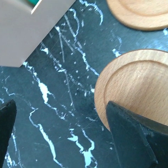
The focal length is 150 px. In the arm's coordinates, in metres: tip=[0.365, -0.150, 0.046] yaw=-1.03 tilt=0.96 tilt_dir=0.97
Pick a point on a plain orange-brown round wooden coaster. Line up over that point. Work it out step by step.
Plain orange-brown round wooden coaster: pixel (152, 91)
Going straight down, the gripper lands at: (75, 99)
Error right in the picture: about 0.078 m
Error up in the picture: about 0.014 m
Picture right, in the arm's axes = (cos(yaw), sin(yaw)) = (cos(-1.03), sin(-1.03)) = (0.515, -0.857)
Picture up, in the arm's axes = (-sin(yaw), cos(yaw)) = (0.857, 0.515)
Move = error right * picture right + error up * picture up = 0.078 * (0.515, -0.857) + 0.014 * (0.857, 0.515) = (0.052, -0.060) m
Target = tip + move = (0.365, -0.150) + (0.052, -0.060) = (0.417, -0.210) m
Length of the move = sqrt(0.052^2 + (-0.060)^2) = 0.079 m
Lined up before the move (within 0.02 m)? 0.079 >= 0.02, so no
